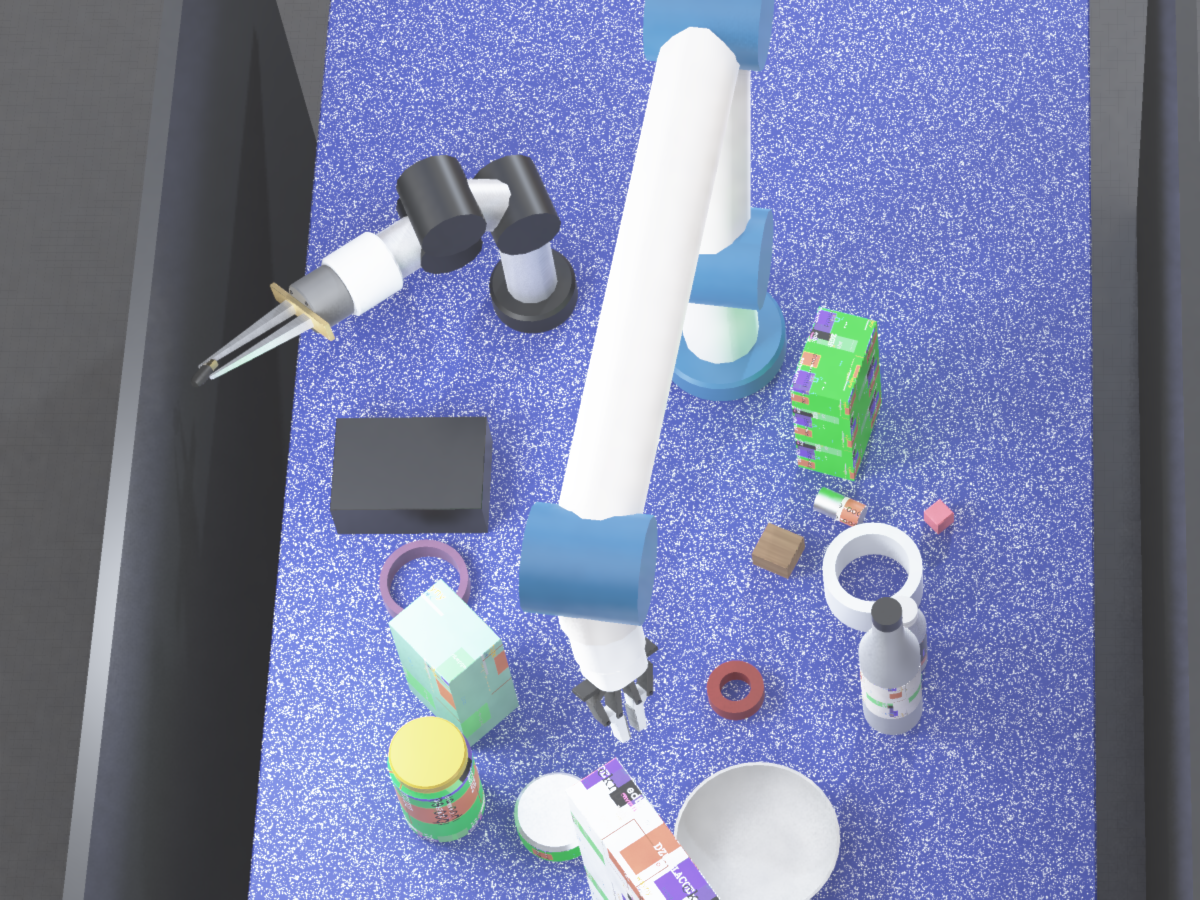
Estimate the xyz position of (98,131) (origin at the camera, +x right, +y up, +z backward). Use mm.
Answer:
(-657, 417, -5387)

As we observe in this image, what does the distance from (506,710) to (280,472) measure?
808 millimetres

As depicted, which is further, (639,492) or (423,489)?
(423,489)

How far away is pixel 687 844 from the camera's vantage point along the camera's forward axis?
4.07 meters

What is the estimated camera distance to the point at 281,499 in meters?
4.89

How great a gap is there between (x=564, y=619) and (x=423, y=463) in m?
0.46

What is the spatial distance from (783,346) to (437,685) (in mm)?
548

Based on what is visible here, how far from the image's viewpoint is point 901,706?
4.07 m

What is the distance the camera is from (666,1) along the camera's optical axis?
392.6cm

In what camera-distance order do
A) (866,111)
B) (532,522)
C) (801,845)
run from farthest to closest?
(866,111), (801,845), (532,522)

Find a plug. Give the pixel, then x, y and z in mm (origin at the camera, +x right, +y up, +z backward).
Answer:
[203, 373], at (-411, 79, -4263)

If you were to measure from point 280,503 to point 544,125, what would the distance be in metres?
0.65

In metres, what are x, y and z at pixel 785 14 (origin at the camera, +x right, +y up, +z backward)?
(0.204, 0.480, -4.531)

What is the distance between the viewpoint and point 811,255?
438.9 cm

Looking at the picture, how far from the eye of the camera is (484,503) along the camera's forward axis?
4244 mm

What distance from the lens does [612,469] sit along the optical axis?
12.489ft

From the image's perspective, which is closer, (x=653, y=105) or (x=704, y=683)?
(x=653, y=105)

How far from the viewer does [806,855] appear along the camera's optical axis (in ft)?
13.36
